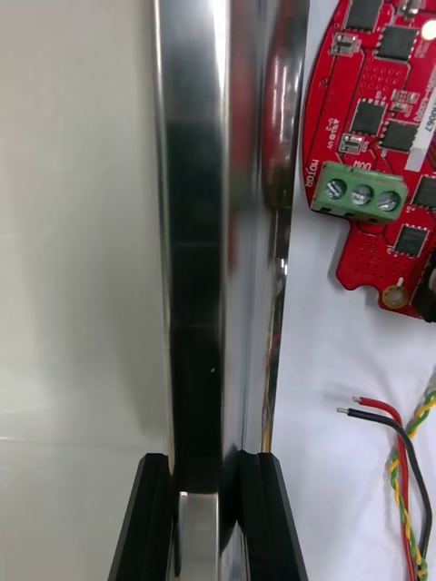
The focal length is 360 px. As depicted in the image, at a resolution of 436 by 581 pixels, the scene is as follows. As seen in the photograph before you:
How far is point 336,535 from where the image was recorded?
25.7 cm

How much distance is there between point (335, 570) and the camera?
260 mm

